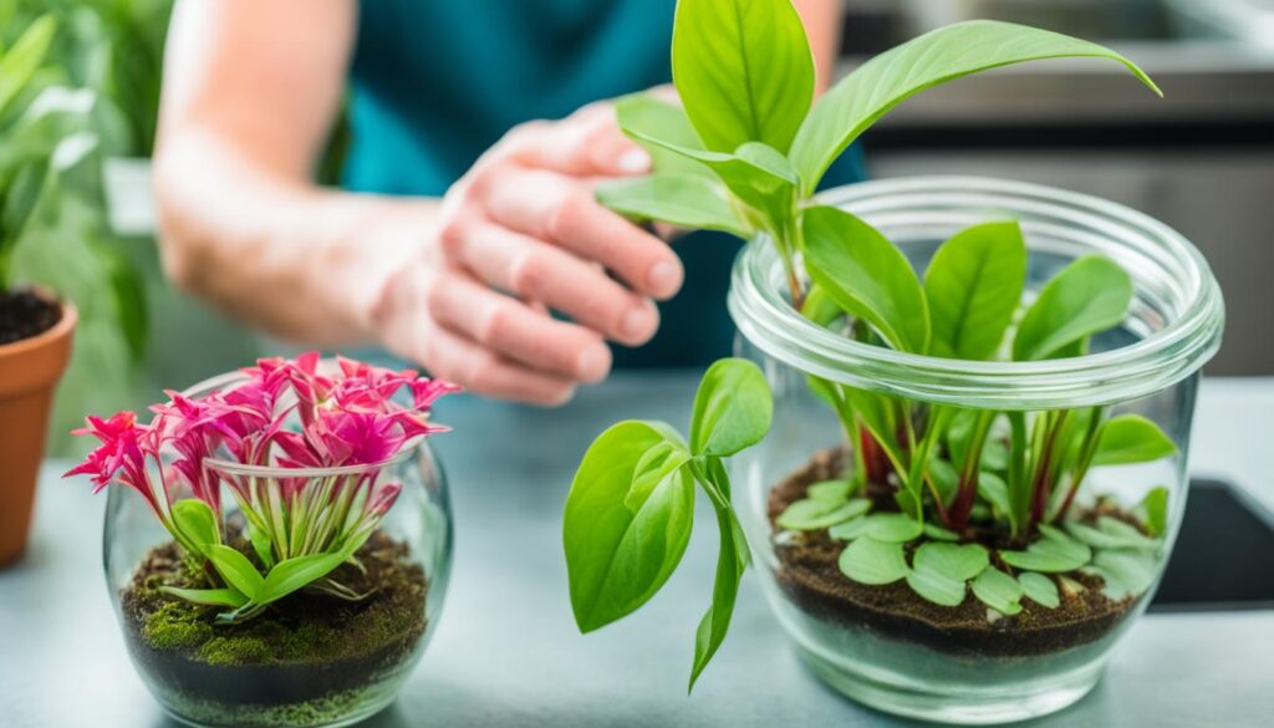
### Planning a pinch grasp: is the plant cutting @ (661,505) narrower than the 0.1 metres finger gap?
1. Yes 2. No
1.

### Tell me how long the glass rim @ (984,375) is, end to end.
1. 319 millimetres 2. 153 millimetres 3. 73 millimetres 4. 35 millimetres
2.

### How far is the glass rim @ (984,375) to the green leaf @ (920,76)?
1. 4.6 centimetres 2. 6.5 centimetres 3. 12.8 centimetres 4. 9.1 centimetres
4.

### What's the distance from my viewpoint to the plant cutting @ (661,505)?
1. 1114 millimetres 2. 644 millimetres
2.

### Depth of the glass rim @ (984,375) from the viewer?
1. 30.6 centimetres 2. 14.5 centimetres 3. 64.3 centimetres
3.

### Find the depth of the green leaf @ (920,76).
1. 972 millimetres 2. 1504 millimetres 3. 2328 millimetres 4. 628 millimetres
4.

